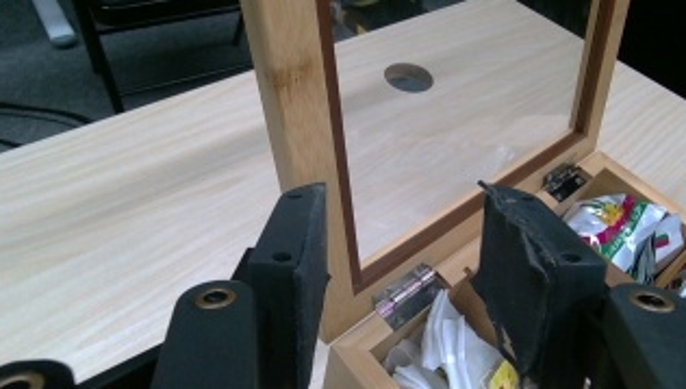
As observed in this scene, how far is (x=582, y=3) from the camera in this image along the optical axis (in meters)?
0.24

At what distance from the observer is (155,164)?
363 millimetres

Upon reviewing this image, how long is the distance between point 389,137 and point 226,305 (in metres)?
0.13

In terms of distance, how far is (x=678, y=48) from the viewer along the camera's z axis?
0.83 m

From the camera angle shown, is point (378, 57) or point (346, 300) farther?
point (346, 300)

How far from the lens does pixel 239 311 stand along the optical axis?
0.07 meters

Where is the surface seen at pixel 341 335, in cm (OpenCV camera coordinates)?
(0.0, 6.3, 20.9)

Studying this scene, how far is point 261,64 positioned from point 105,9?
955mm

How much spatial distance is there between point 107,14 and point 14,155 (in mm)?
693

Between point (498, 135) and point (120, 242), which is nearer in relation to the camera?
point (498, 135)

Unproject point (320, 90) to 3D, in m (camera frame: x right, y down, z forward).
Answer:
(-0.007, -0.033, 0.150)

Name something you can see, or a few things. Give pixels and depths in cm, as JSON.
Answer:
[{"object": "upright lid", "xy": [281, 70], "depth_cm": 13.9}]

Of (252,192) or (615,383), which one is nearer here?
(615,383)

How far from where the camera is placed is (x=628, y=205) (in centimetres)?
28.9

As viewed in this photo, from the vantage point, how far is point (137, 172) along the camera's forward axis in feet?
1.17

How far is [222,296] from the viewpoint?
0.235ft

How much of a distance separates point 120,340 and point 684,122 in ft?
1.76

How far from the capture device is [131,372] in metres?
0.07
